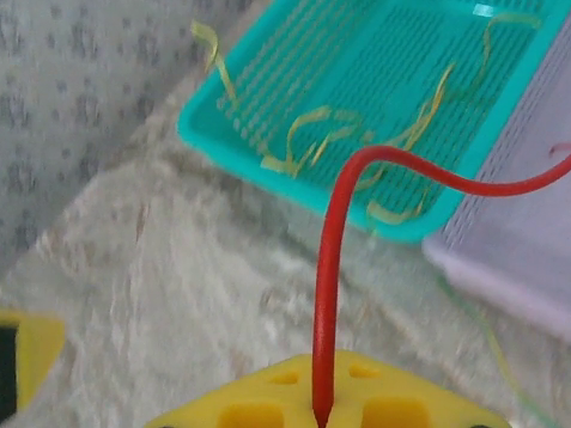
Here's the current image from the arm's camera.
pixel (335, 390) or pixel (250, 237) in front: pixel (335, 390)
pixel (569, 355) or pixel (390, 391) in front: pixel (390, 391)
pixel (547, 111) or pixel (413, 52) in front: pixel (547, 111)
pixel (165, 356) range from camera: 43.8 cm
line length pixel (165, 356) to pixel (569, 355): 33.3 cm
